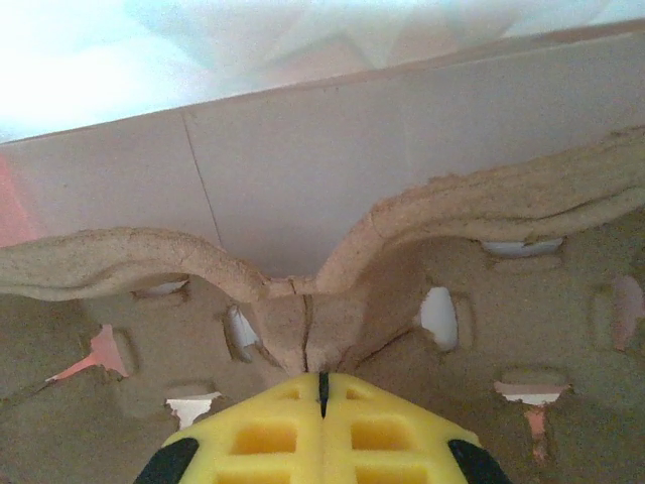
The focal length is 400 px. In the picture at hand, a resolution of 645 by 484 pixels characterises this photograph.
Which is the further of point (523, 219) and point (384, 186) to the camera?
point (384, 186)

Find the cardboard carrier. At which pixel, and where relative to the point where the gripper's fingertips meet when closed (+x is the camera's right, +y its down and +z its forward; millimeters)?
(302, 323), offset (-6, -16, 4)

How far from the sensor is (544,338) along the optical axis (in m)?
0.110

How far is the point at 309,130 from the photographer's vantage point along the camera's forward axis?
0.117 meters

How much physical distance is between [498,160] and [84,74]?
0.418 feet

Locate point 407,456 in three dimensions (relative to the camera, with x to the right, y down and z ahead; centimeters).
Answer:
(1.3, 3.1, 5.9)

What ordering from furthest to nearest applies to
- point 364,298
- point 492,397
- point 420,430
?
point 492,397, point 364,298, point 420,430

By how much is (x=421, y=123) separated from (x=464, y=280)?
1.80 inches

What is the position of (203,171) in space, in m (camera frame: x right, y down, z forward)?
(-0.038, -0.024, 0.127)

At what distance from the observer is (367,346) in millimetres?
105

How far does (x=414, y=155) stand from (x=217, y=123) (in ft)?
0.198

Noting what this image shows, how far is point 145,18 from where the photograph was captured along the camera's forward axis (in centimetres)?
11.3

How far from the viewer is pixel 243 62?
11.3 cm

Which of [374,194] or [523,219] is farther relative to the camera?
[374,194]

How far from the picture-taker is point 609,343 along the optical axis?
0.351 feet

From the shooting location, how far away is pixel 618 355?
0.106 meters

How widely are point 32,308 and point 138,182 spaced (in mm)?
49

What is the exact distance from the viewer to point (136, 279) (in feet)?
0.330
